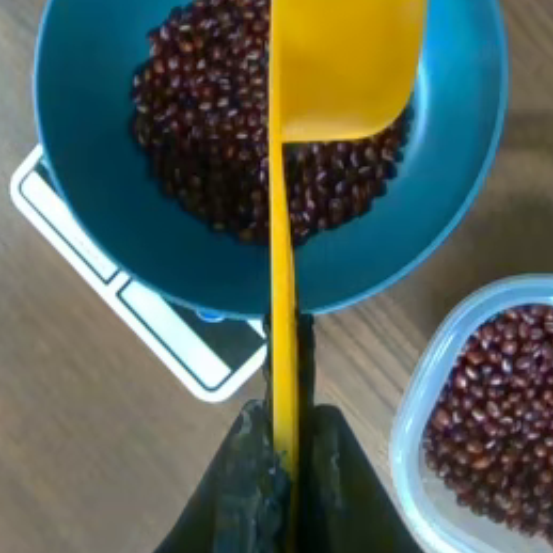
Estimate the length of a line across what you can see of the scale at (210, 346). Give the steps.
Physical size: about 15.0 cm
Edges: (12, 186), (248, 376)
Size in pixels = sqrt((248 - 12)^2 + (376 - 186)^2) = 303 px
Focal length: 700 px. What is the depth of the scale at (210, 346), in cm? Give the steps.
Distance from the camera = focal length * physical size / size in pixels = 700 * 15.0 / 303 = 34.7 cm
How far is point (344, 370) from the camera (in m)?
0.338
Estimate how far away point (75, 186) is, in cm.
25.9
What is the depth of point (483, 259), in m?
0.330
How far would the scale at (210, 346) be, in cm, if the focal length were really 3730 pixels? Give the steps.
Distance from the camera = focal length * physical size / size in pixels = 3730 * 15.0 / 303 = 184.7 cm
